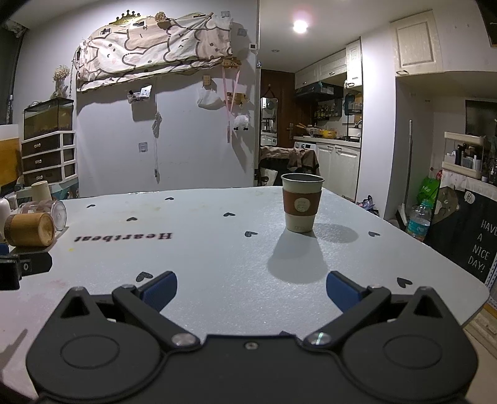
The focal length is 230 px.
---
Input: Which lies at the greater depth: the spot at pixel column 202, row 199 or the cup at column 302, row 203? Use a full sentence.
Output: Of the spot at pixel column 202, row 199 and the cup at column 302, row 203, the more distant from the viewpoint is the spot at pixel column 202, row 199.
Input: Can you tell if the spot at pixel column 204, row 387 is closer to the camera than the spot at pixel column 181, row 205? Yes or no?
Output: yes
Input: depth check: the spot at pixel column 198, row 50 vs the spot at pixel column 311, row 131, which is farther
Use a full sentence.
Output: Of the spot at pixel column 198, row 50 and the spot at pixel column 311, row 131, the one farther from the camera is the spot at pixel column 311, row 131.
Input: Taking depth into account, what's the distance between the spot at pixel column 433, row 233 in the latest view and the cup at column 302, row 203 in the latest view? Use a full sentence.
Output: The distance separating the spot at pixel column 433, row 233 in the latest view and the cup at column 302, row 203 in the latest view is roughly 56.3 inches.
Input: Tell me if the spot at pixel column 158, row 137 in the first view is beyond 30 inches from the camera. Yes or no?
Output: yes
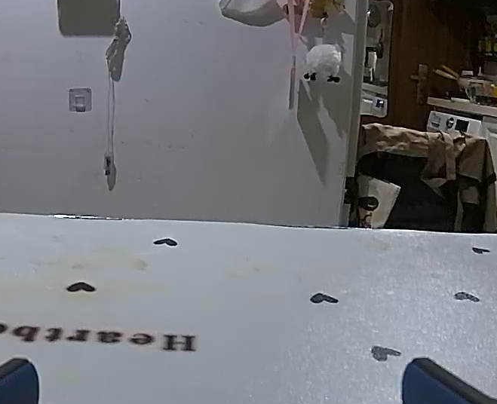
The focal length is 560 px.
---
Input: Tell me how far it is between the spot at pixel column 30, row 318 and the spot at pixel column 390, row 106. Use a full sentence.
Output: Taking depth into account, the spot at pixel column 30, row 318 and the spot at pixel column 390, row 106 are 133.7 inches apart.
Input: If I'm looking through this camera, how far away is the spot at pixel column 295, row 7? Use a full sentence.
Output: In camera coordinates, the spot at pixel column 295, row 7 has a depth of 50.8 inches.
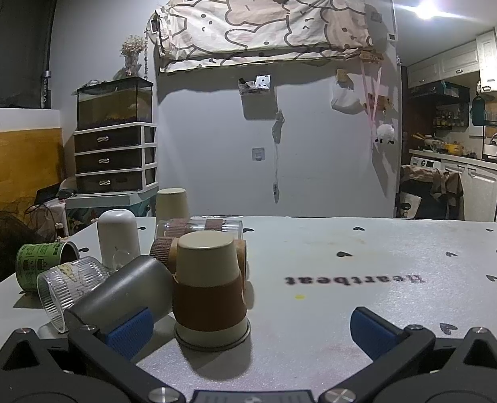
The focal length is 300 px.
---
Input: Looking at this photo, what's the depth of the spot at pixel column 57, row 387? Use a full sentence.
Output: The distance between the lens and the spot at pixel column 57, row 387 is 2.0 inches.
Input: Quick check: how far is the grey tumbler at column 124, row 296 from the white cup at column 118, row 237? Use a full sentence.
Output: From the grey tumbler at column 124, row 296 to the white cup at column 118, row 237 it is 6.0 inches.
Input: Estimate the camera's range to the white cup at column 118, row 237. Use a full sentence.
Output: From the lens, the white cup at column 118, row 237 is about 15.6 inches away.
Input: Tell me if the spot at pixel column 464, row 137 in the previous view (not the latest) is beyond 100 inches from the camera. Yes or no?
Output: no
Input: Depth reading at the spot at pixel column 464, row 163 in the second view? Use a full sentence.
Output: The spot at pixel column 464, row 163 in the second view is at a depth of 59.2 inches.
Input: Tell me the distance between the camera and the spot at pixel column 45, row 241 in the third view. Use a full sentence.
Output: The distance from the camera to the spot at pixel column 45, row 241 in the third view is 38.2 inches.
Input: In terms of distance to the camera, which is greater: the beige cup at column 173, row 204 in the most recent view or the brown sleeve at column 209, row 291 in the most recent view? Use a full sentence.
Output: From the camera's viewpoint, the farther of the beige cup at column 173, row 204 in the most recent view and the brown sleeve at column 209, row 291 in the most recent view is the beige cup.
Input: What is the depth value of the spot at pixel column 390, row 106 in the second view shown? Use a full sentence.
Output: The distance between the camera and the spot at pixel column 390, row 106 in the second view shown comes out to 140.5 inches.
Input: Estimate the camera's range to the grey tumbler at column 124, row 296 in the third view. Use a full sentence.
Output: The depth of the grey tumbler at column 124, row 296 in the third view is 10.4 inches.
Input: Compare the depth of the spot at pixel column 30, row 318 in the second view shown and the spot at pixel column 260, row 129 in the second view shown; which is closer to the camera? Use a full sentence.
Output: For the spot at pixel column 30, row 318 in the second view shown versus the spot at pixel column 260, row 129 in the second view shown, closer to the camera is the spot at pixel column 30, row 318 in the second view shown.
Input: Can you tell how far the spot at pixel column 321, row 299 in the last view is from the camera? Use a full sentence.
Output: The camera sees the spot at pixel column 321, row 299 in the last view at a depth of 14.3 inches.
